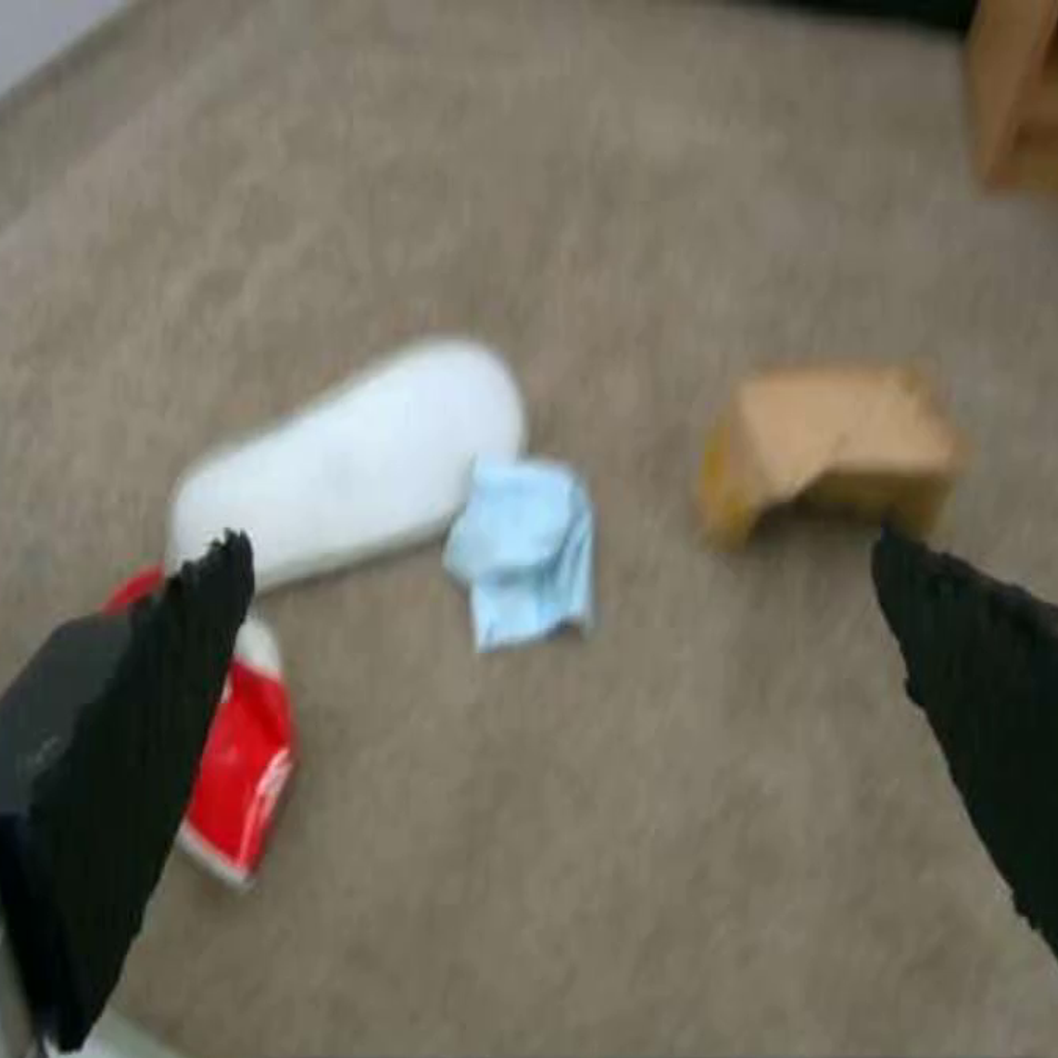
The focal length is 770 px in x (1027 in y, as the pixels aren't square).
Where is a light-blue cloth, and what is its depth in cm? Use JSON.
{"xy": [521, 531], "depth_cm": 50.4}
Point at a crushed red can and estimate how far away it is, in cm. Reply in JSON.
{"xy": [250, 743], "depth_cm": 42.3}
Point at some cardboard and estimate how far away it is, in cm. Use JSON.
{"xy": [851, 441], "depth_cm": 48.3}
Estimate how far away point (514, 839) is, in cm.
42.7
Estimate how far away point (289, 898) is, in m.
0.410
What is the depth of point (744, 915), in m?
0.403
